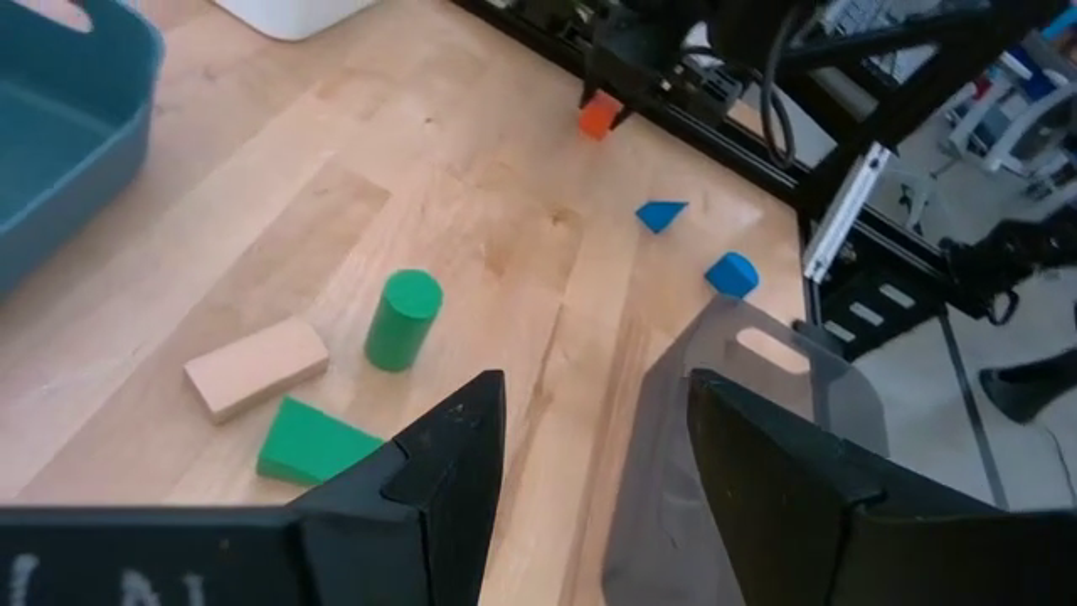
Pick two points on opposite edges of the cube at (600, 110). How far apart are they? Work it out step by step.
Physical size ≈ 4.1 cm
Opposite edges: (586, 135), (609, 96)
Size in pixels = √((609 − 586)² + (135 − 96)²) = 45 px
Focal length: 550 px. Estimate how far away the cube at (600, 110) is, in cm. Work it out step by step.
Distance = focal length × physical size / size in pixels = 550 × 4.1 / 45 = 50.1 cm
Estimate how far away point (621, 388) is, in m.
0.372
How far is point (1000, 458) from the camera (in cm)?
205.7
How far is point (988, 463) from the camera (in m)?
2.006
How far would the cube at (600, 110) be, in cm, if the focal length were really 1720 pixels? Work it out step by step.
Distance = focal length × physical size / size in pixels = 1720 × 4.1 / 45 = 156.7 cm
